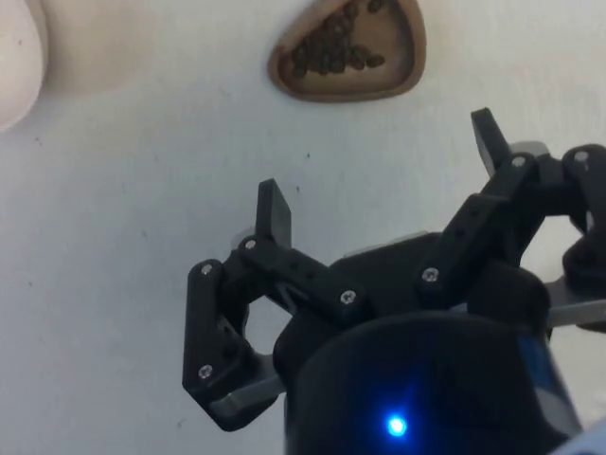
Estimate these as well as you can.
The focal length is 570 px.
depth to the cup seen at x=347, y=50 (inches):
14.2
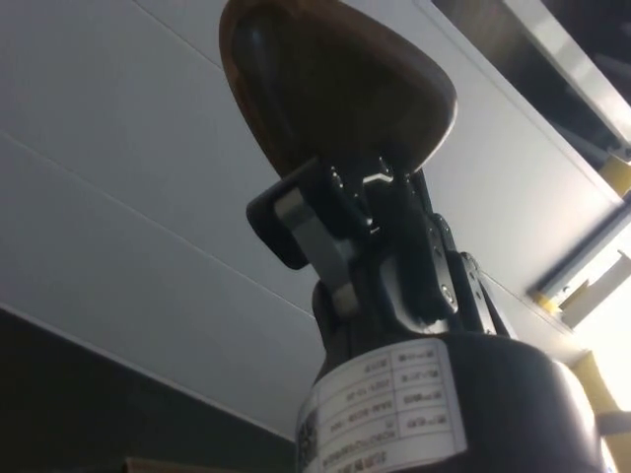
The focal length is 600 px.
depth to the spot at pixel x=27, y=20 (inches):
44.5
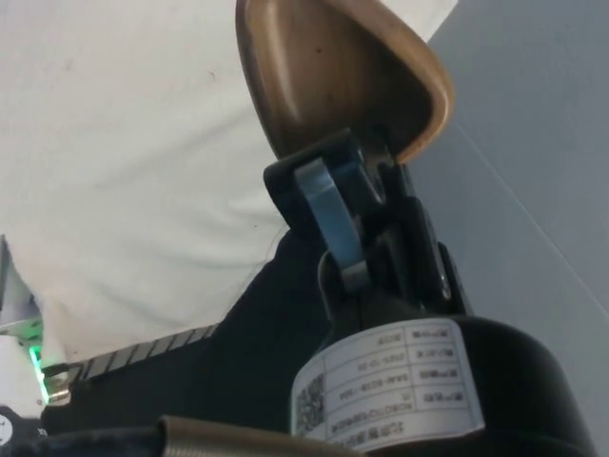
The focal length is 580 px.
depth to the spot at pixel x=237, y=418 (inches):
49.1
